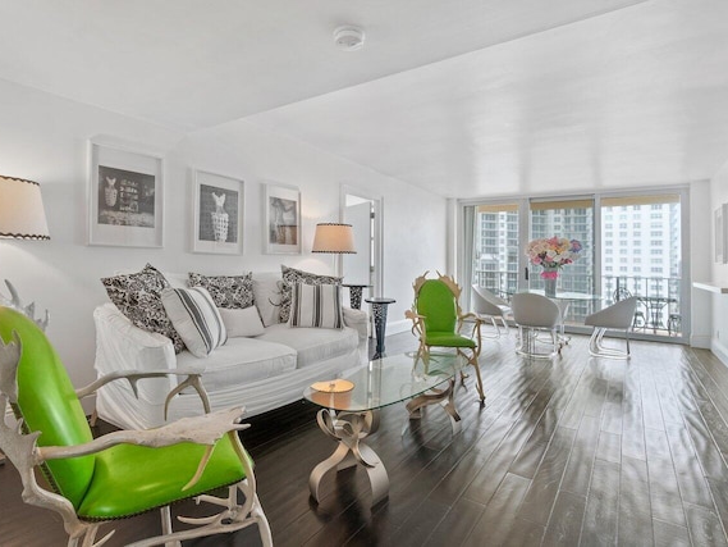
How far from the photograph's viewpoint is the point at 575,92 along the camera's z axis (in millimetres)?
2943

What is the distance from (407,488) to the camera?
6.49 feet

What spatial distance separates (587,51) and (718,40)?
2.19 feet

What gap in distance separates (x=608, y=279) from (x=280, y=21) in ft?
21.5

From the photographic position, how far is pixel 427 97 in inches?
124

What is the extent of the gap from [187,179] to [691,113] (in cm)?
424

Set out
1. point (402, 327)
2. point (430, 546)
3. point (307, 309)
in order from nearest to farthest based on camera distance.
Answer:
point (430, 546), point (307, 309), point (402, 327)

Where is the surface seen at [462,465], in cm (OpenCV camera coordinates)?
(54, 104, 220)

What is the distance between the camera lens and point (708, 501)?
6.16 ft

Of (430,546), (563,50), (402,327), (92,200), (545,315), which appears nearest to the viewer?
(430,546)

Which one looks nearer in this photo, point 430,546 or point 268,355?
point 430,546

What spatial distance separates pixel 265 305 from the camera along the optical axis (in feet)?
11.6

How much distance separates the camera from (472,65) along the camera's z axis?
8.58 feet

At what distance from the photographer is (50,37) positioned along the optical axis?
6.73ft

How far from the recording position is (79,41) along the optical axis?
2.07m

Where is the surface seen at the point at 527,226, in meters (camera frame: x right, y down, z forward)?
(2.91, -0.84, 7.18)

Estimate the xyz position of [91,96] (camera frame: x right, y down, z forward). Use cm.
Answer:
(-183, -118, 276)

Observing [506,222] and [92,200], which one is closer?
[92,200]

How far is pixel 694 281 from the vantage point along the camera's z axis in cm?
582

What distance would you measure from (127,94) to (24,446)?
2491mm

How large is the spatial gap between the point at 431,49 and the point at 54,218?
2628 mm

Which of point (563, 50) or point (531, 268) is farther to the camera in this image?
point (531, 268)

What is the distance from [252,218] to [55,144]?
1633 mm
